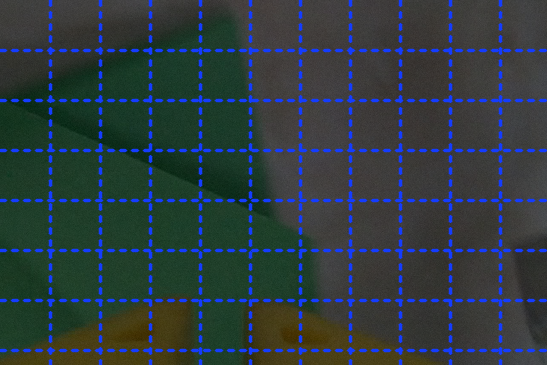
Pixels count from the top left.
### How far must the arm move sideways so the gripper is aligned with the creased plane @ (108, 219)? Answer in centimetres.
left by 2.5

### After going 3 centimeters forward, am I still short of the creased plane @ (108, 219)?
yes

